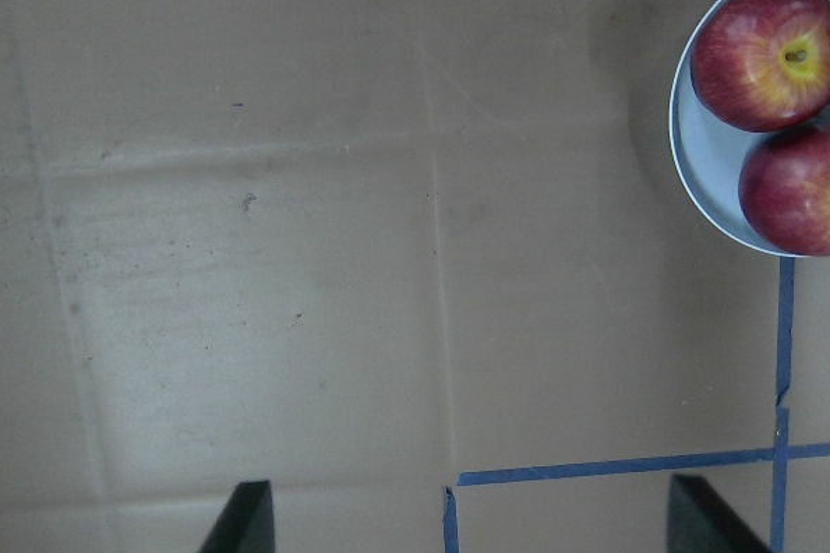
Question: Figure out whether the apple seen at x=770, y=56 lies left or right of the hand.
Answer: right

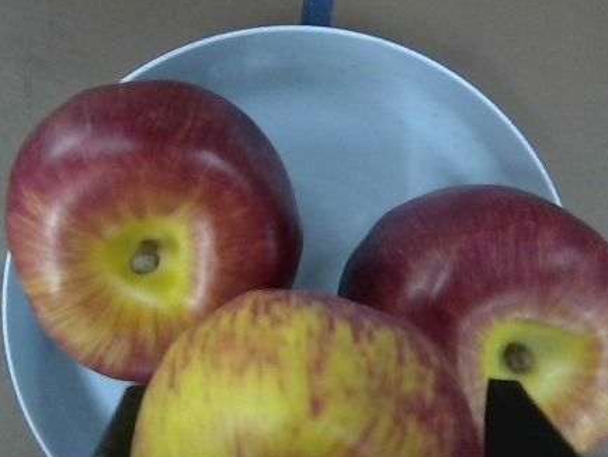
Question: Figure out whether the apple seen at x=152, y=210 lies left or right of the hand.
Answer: left

